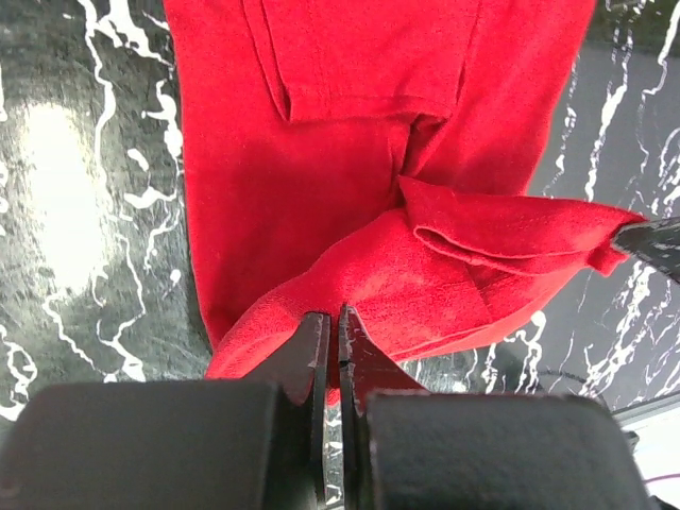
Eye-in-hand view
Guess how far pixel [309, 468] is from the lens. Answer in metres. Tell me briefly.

In camera coordinates, pixel [309, 468] has a depth of 0.060 m.

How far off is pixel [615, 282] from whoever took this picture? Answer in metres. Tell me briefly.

Measured from the camera, pixel [615, 282] is 0.395 m away.

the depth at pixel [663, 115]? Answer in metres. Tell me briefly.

The estimated depth of pixel [663, 115] from the camera is 0.321 m.

